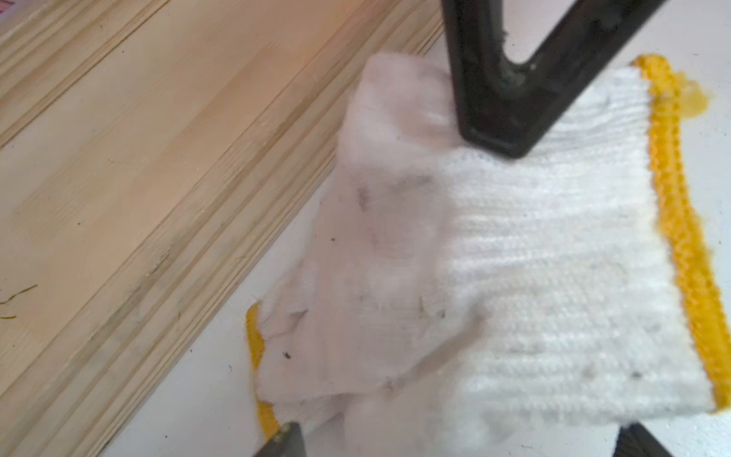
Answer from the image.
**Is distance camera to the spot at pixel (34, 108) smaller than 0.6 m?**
yes

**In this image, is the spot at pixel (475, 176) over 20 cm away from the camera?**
no

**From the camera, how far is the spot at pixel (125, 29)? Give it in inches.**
About 14.5 in from the camera.

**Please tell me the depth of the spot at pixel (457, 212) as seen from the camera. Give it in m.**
It's roughly 0.097 m from the lens.

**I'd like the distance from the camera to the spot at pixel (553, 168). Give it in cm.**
Maybe 8.8 cm.

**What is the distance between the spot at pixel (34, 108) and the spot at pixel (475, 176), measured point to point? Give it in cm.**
Looks like 37.0 cm.

